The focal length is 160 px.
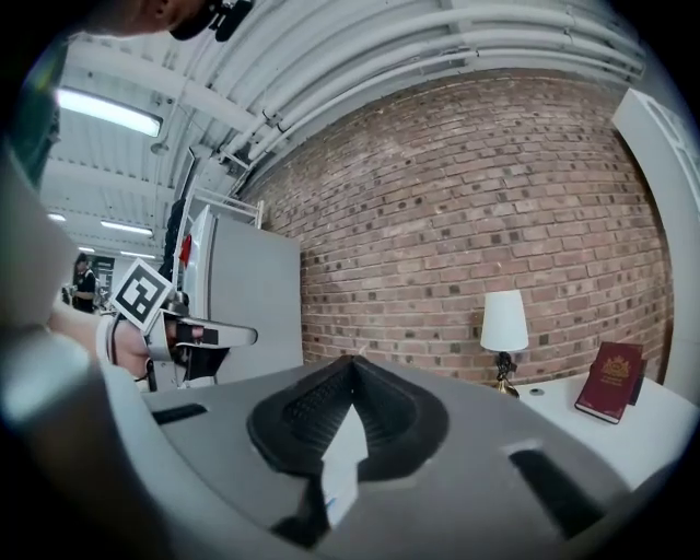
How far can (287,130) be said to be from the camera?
1058mm

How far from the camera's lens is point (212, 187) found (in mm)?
1608

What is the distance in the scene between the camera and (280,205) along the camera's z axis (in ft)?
4.226

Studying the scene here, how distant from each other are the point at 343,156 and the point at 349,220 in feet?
1.630

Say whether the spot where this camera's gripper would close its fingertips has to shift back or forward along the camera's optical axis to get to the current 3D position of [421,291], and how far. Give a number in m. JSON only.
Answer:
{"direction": "forward", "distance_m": 0.563}

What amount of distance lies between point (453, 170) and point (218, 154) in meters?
2.290

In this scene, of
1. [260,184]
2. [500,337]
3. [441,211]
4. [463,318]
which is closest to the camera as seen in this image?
[500,337]

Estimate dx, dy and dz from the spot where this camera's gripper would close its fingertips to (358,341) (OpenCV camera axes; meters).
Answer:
(0.041, 0.284, 0.695)

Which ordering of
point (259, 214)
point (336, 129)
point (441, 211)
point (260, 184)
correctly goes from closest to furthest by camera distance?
point (441, 211) → point (336, 129) → point (259, 214) → point (260, 184)

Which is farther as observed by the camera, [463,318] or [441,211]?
[441,211]

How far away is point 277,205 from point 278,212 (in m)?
0.094

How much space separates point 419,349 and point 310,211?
104.6 cm

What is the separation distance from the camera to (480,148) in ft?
1.795

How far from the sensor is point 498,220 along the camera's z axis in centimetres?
52.0

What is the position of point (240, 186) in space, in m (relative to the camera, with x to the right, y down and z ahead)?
(-1.357, -1.083, 1.644)

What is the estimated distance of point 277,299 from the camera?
0.805 meters

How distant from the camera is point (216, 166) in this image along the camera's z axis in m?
1.318

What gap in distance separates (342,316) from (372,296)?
202 mm

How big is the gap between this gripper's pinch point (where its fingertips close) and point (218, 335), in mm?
165

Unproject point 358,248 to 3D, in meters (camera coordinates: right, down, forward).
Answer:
(0.035, -0.138, 0.851)

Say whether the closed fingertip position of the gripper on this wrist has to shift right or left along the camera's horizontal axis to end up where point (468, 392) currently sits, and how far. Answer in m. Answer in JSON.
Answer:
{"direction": "right", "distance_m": 0.058}

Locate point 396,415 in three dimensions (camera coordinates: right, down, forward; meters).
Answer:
(0.021, 0.065, 0.062)

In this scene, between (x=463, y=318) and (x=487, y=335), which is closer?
(x=487, y=335)

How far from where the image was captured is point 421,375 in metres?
0.076

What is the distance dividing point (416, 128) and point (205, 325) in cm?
119.1

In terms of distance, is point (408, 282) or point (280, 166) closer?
point (408, 282)

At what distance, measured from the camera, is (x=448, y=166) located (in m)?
0.631
